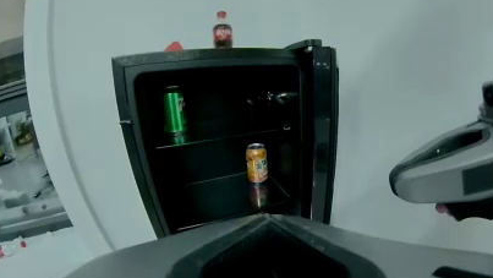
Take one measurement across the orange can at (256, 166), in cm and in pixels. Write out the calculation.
Physical size ≈ 11.9 cm
Edge pixels: (256, 143), (256, 183)
Apparent size = 183 − 143 = 40 px
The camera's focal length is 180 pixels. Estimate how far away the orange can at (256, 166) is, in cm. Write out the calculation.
Depth = focal length × physical size ÷ apparent size = 180 × 11.9 ÷ 40 = 53.5 cm
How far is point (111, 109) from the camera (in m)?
0.466
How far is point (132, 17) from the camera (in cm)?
42.8
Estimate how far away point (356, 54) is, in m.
0.581
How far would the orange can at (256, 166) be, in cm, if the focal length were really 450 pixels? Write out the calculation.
Depth = focal length × physical size ÷ apparent size = 450 × 11.9 ÷ 40 = 133.9 cm
